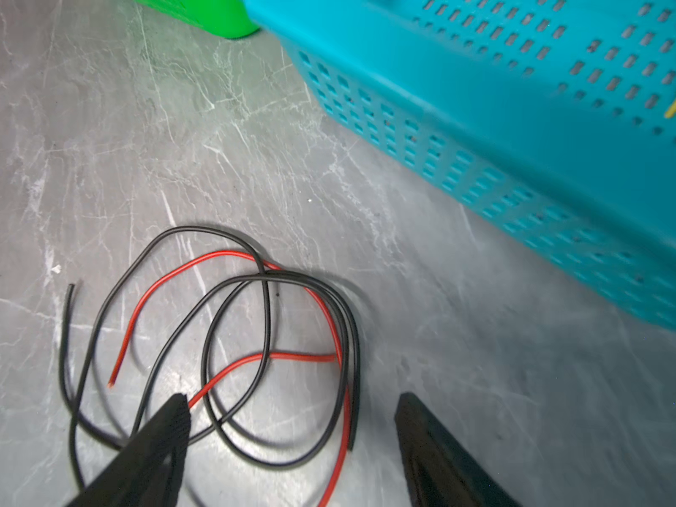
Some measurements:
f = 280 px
> Moving the teal basket near (516,97) toward the green basket near (220,16): is that a move to the left or to the right in this view?
1: left 2: right
1
> Relative to the green basket near (220,16), is the teal basket near (516,97) up or down in the image?
1: down 2: up
1
> Taking the green basket near (220,16) as the reference, is the teal basket near (516,97) closer or farther from the camera's point of view?
1: closer 2: farther
1
